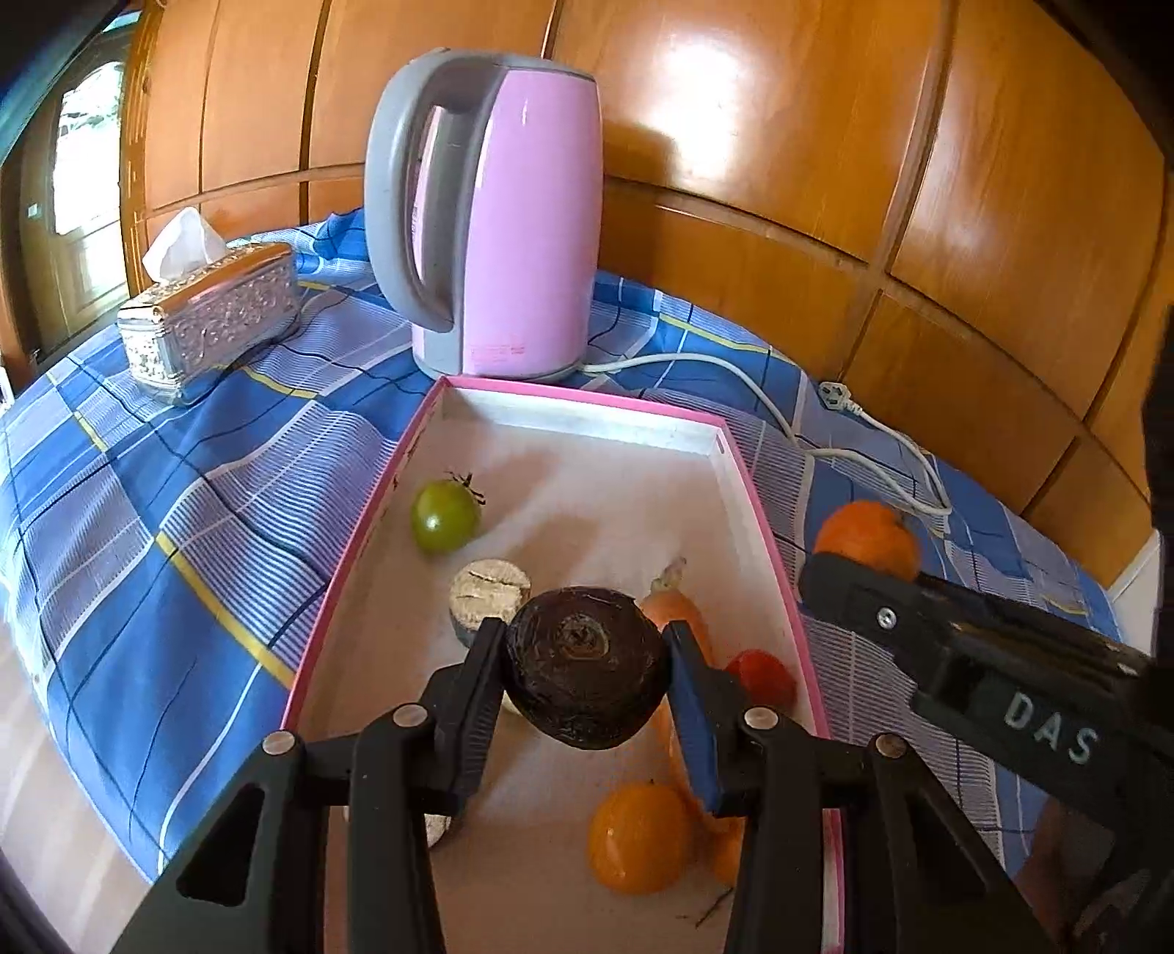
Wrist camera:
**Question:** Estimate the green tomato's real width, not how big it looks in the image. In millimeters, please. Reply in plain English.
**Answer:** roughly 31 mm

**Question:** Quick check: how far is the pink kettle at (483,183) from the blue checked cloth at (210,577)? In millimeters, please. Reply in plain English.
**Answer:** Somewhere around 258 mm.

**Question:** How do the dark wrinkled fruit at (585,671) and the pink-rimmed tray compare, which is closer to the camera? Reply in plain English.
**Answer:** Closer: the dark wrinkled fruit

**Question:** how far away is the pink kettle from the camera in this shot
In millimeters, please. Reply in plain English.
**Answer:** About 207 mm from the camera.

